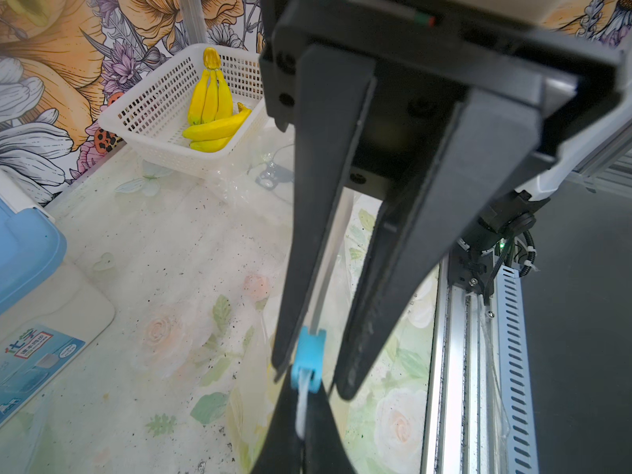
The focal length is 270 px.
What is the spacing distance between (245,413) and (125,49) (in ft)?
2.348

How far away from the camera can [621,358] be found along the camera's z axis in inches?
16.54

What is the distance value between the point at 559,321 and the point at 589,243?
20.0 centimetres

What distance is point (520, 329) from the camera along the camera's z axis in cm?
43.1

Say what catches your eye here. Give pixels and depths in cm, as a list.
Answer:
- blue slider (307, 357): 8.8 cm

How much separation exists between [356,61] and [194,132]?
21.86 inches

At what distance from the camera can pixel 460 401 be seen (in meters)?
0.372

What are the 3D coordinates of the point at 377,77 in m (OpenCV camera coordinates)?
(0.016, -0.040, 0.071)

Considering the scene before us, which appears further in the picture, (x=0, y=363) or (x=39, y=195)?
(x=39, y=195)

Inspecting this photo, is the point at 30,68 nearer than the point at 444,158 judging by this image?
No

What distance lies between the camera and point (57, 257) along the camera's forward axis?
0.248 metres

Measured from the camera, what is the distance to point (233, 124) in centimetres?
54.9

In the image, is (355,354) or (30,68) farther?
(30,68)

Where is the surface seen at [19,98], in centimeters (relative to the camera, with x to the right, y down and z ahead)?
(-49.8, -21.8, 41.9)

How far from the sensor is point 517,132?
0.201 feet

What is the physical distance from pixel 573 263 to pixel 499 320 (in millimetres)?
207

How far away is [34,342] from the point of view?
0.283 meters

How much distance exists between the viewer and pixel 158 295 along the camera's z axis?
1.342 feet
